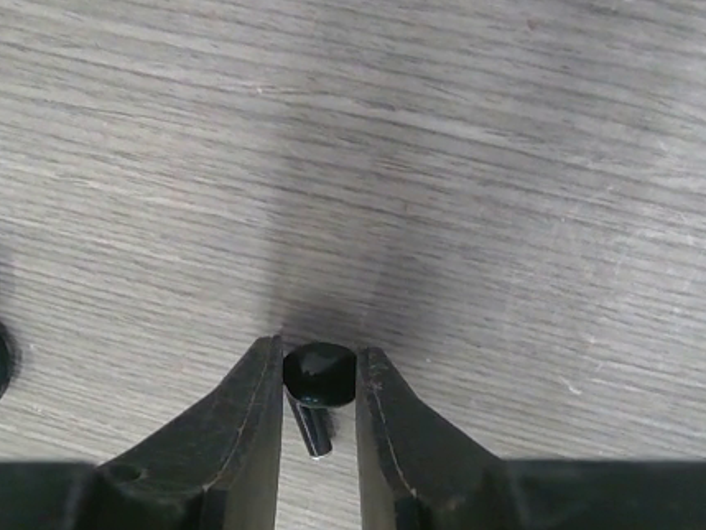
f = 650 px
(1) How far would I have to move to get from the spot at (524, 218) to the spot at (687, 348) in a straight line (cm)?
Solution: That's roughly 4.7 cm.
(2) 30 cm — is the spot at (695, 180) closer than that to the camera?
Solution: yes
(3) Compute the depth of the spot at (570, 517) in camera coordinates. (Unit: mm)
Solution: Depth: 34 mm.
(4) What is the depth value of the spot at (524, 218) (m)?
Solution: About 0.137 m from the camera.
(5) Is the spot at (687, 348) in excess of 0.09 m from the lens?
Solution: yes
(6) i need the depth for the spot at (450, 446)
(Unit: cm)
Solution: Roughly 8.7 cm.
